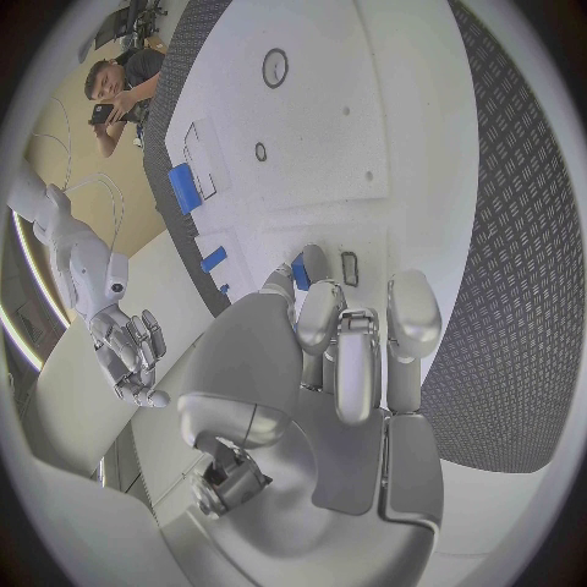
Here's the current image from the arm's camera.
- Camera-to-pixel (352, 262) range in millimeters? Tell me briefly.
- The depth is 111 millimeters.
- Camera-to-pixel (162, 420) range in millimeters? Tell me briefly.
- The depth is 931 millimeters.
- Camera-to-pixel (323, 177) range in millimeters? Tell me briefly.
- The depth is 92 millimeters.
- Camera-to-pixel (323, 135) range in millimeters? Tell me briefly.
- The depth is 77 millimeters.
